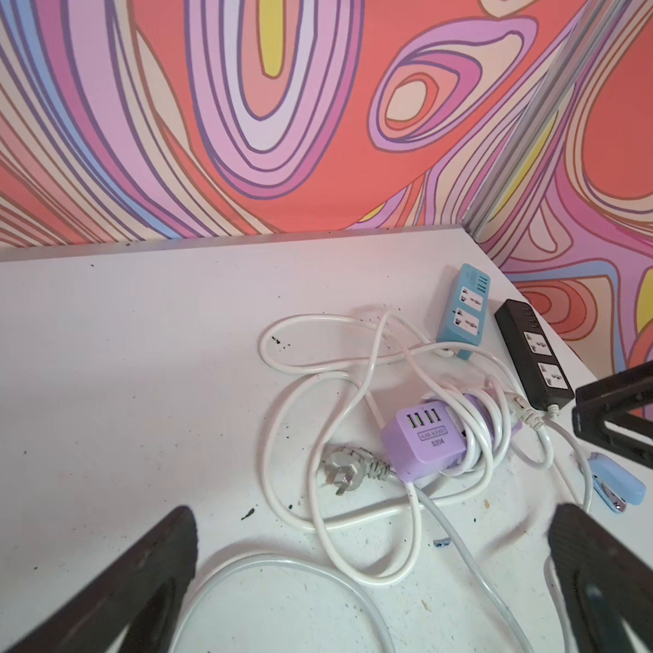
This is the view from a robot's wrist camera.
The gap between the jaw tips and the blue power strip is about 41.5cm.
